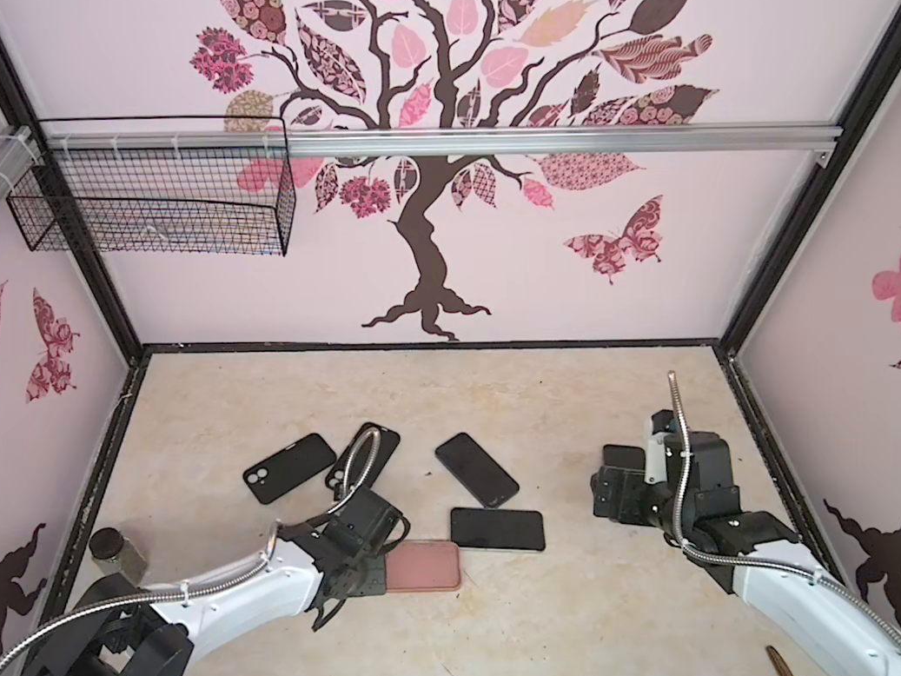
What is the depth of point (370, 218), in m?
1.080
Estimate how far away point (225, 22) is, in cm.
82.8
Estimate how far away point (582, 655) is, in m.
0.867
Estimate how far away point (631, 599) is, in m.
0.917
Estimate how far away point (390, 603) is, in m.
0.916
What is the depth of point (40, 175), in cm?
93.5
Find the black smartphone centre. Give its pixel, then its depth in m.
(461, 454), 1.082 m
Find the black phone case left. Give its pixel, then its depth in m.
(279, 473), 1.051 m
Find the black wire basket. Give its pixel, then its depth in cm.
(227, 202), 82.1 cm
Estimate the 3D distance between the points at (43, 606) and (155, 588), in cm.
60.4
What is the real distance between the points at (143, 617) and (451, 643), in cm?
50.4
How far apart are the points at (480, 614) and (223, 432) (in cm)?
54.1
